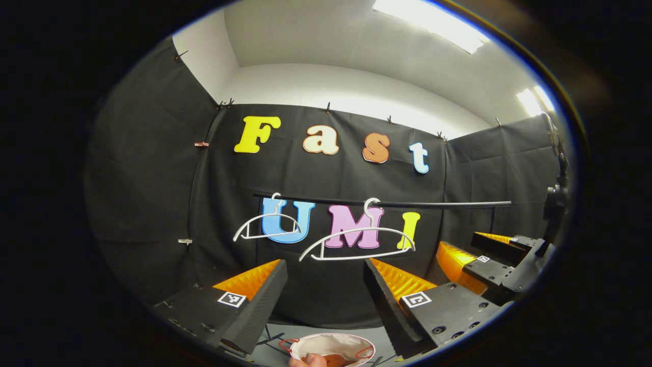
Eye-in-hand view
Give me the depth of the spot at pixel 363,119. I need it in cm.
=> 109.7 cm
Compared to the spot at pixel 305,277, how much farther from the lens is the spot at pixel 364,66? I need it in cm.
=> 81.2 cm
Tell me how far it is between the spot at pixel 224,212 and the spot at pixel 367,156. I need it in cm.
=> 100.8 cm
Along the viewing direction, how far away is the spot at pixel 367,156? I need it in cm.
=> 102.4 cm
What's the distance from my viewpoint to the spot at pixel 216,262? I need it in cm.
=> 78.6 cm
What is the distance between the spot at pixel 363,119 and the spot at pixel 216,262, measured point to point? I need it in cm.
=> 154.9 cm
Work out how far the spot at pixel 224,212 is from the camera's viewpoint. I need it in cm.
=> 87.3 cm
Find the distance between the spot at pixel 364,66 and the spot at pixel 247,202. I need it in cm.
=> 238.3 cm
